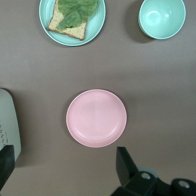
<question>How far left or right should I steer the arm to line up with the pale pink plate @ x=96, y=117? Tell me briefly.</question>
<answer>3.1 in to the right, more or less.</answer>
